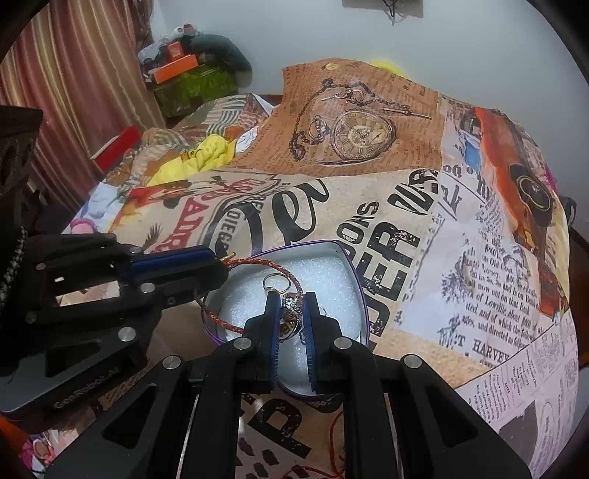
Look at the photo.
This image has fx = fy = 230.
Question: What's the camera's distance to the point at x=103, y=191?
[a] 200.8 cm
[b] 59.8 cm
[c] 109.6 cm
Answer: b

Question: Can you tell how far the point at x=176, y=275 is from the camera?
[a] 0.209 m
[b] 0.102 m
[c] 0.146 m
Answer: b

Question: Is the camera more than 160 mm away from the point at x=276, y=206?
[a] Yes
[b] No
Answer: a

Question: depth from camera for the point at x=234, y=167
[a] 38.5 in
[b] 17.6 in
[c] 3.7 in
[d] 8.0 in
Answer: b

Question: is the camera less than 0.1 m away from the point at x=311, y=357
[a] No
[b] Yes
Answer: b

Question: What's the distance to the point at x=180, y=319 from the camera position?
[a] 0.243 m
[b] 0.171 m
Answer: b

